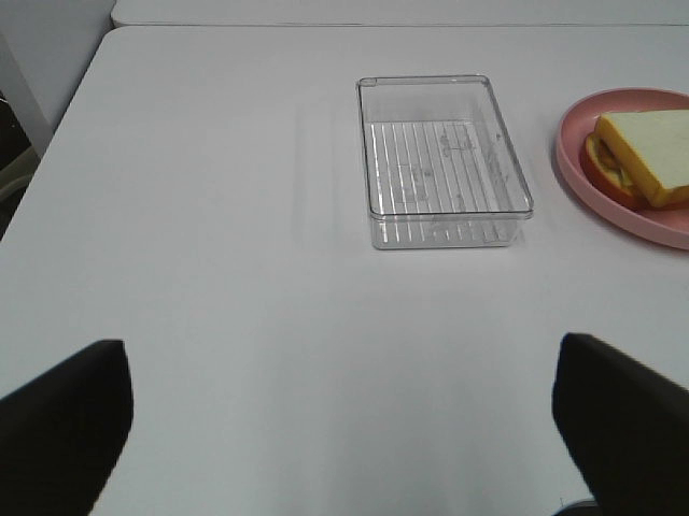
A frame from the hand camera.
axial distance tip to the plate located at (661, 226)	309 millimetres.
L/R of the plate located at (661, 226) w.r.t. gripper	Right.
